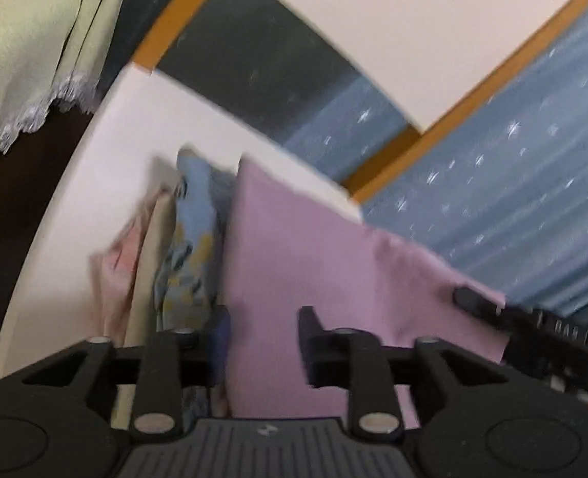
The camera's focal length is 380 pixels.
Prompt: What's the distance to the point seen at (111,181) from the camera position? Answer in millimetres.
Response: about 246 millimetres

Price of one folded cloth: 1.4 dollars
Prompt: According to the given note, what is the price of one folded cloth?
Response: One folded cloth costs 1.4 dollars.

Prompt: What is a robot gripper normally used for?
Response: Grasping and holding objects

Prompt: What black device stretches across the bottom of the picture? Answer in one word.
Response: Gripper

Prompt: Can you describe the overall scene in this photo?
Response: A black gripper is in front of several pieces of folded or hanging fabric, including a lilac one, a blue patterned one and a beige one. Behind them are white surfaces with wooden edges and a blue backdrop with a light star pattern.

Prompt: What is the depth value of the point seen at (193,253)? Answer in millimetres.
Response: about 209 millimetres

